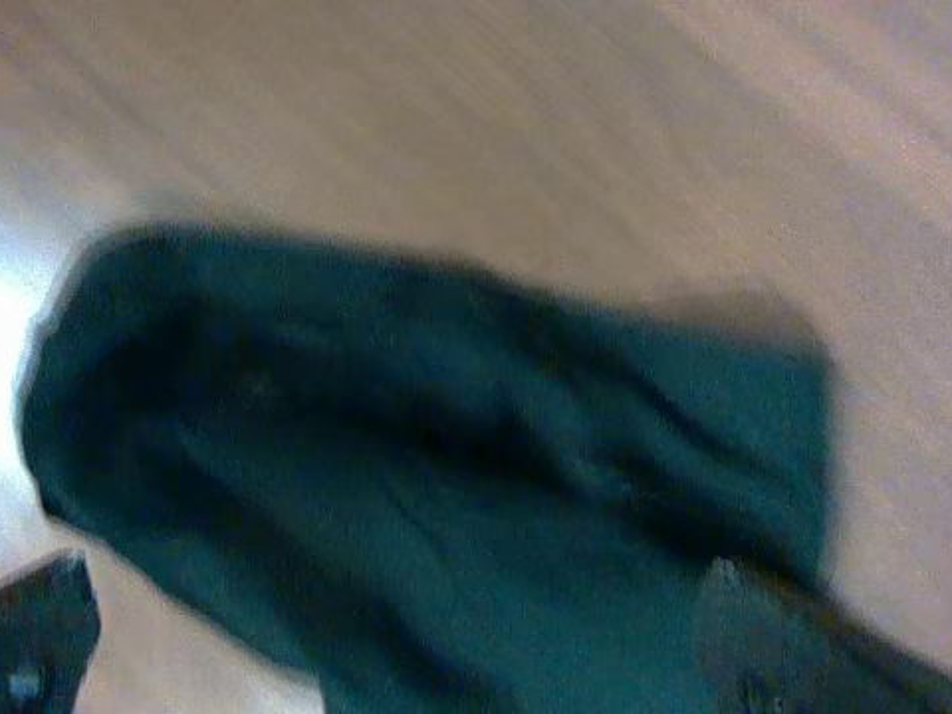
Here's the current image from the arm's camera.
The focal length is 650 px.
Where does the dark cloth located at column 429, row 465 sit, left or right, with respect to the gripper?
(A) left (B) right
(B) right
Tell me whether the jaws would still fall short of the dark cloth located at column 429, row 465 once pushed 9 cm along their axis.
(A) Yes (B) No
(A) Yes
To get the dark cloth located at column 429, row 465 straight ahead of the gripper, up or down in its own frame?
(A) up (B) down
(B) down
